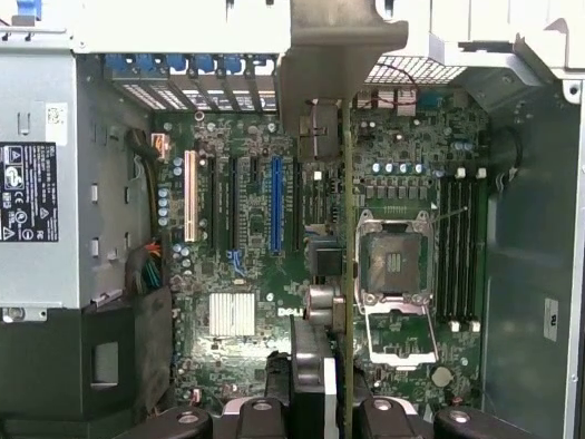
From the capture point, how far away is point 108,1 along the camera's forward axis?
0.440 metres

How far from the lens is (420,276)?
42.8 cm

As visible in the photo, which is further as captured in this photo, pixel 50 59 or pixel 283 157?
pixel 283 157

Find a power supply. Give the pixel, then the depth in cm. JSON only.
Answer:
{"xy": [26, 208], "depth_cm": 27.9}

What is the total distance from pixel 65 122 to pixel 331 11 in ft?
0.793

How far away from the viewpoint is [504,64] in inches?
11.55

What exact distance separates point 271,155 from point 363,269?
5.60 inches

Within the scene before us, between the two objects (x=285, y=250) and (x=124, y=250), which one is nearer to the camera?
(x=124, y=250)

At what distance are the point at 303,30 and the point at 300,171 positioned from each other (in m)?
0.329

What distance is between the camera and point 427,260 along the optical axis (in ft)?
1.406

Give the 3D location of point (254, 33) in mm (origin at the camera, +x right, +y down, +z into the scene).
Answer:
(-23, -115, 276)

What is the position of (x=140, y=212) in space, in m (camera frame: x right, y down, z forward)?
(-0.138, -0.006, 0.401)

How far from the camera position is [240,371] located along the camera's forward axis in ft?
1.411

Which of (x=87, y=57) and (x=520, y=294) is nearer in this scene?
(x=87, y=57)

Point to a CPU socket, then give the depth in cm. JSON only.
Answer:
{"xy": [392, 288], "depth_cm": 42.7}

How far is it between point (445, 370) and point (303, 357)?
0.356 m

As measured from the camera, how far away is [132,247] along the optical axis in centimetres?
37.8

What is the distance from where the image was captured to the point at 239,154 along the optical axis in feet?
1.401

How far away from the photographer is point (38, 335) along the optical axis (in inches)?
11.06

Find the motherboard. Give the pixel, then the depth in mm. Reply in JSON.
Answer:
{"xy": [226, 254], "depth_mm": 421}

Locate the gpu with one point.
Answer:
(348, 275)
